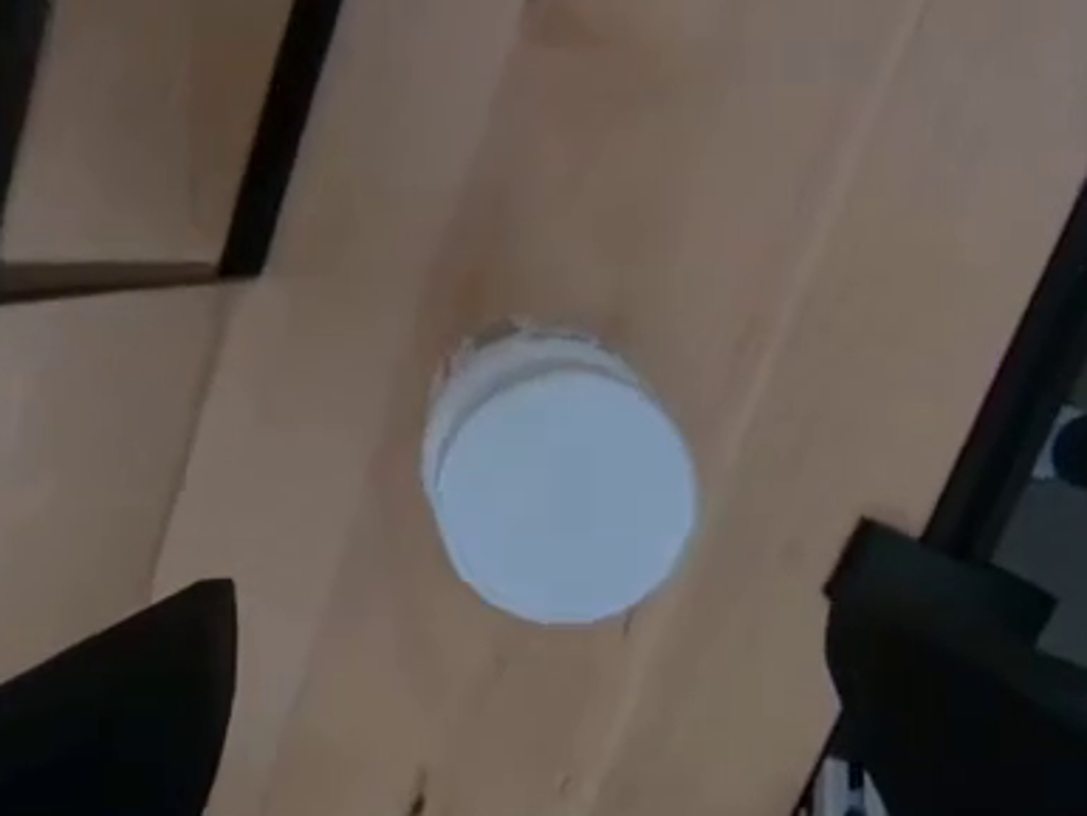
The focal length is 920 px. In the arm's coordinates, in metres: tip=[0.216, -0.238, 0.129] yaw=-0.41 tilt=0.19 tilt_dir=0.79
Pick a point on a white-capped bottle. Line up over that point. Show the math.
White-capped bottle: at (563, 481)
Going straight down, the gripper lands at: (506, 535)
Offset right in the image ≈ 0.009 m
Offset up in the image ≈ 0.008 m
Image right, in the arm's axes = (cos(yaw), sin(yaw)) = (cos(-0.41), sin(-0.41)) = (0.917, -0.399)
Image up, in the arm's axes = (-sin(yaw), cos(yaw)) = (0.399, 0.917)
Move = offset right · image right + offset up · image up = 0.009 · (0.917, -0.399) + 0.008 · (0.399, 0.917) = (0.011, 0.004) m
New position = tip + move = (0.216, -0.238) + (0.011, 0.004) = (0.227, -0.234) m
Distance to move = √(0.011² + 0.004²) = 0.012 m
Lined up before the move (within 0.02 m)? 0.012 < 0.02, so yes
